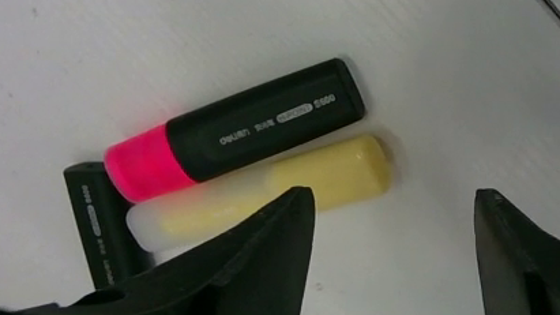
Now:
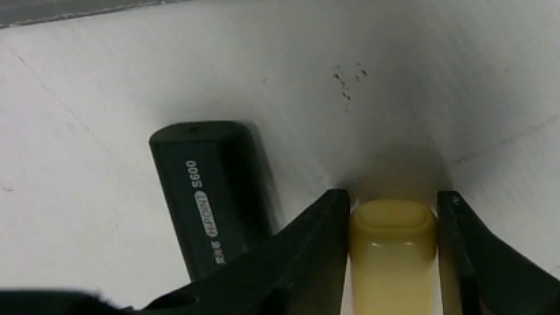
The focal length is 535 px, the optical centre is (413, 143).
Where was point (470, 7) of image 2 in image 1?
out of view
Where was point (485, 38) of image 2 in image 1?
out of view
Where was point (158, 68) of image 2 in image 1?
out of view
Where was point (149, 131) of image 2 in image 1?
out of view
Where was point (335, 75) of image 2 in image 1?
out of view
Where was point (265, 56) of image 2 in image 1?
out of view
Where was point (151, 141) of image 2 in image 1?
out of view
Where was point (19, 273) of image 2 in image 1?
out of view
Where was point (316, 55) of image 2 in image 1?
out of view
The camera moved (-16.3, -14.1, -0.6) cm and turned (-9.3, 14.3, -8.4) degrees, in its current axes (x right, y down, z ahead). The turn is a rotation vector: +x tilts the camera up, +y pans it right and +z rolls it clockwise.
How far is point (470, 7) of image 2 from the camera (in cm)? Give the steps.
Match in image 1: out of view, so can't triangulate
Estimated depth ≈ 12.1 cm
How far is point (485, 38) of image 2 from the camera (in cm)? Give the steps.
Match in image 1: out of view, so can't triangulate
Estimated depth ≈ 12.6 cm
